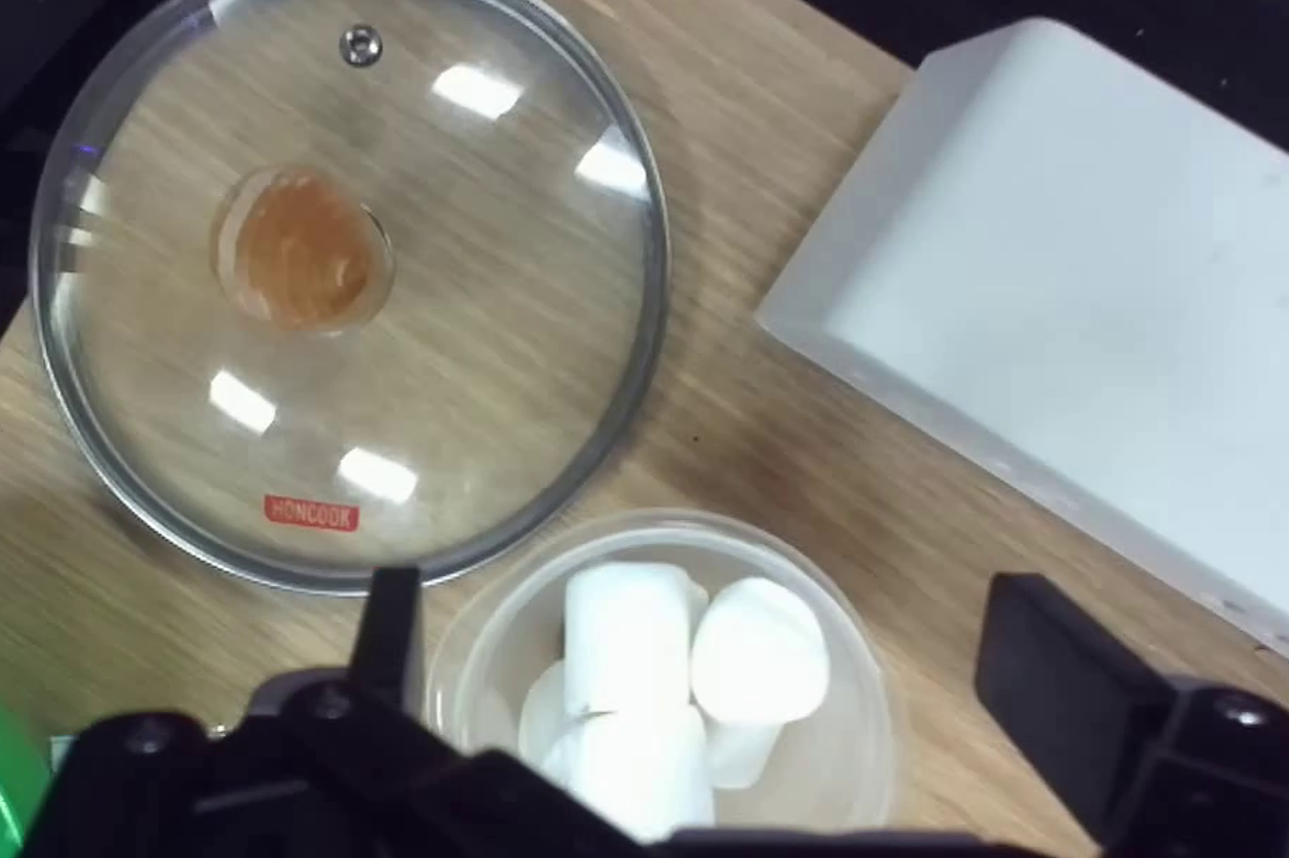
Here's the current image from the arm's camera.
Q: Quick one: depth of the marshmallow near (633, 600)? Roughly is fine. Write numbers in words.
A: Twenty centimetres.
Q: What's farther from the viewpoint: the bowl near (826, 790) or the red label?
A: The red label.
Q: Does the marshmallow near (633, 600) measure less than 4 centimetres from side to side? True or false?
A: True.
